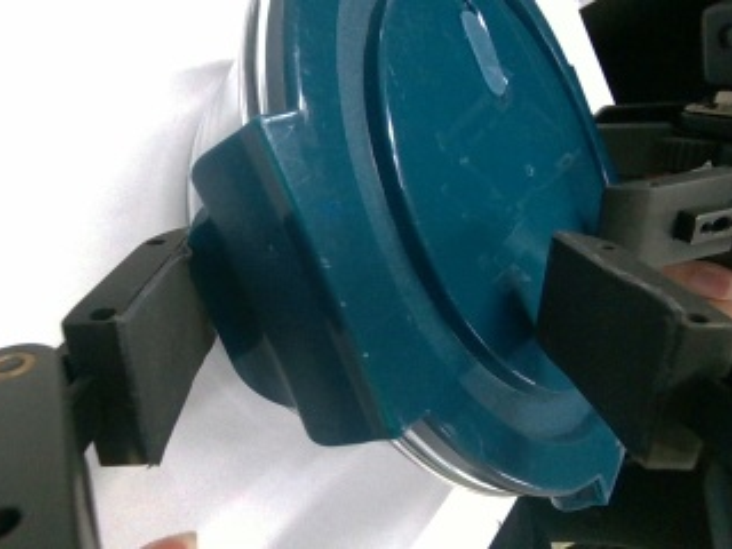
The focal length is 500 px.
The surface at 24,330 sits 4 inches from the camera.
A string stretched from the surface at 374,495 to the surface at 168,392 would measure 4 inches.
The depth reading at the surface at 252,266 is 3 inches.
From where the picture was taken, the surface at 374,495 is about 6 inches away.
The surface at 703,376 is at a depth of 3 inches.
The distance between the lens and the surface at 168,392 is 3 inches.
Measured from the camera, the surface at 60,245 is 4 inches away.
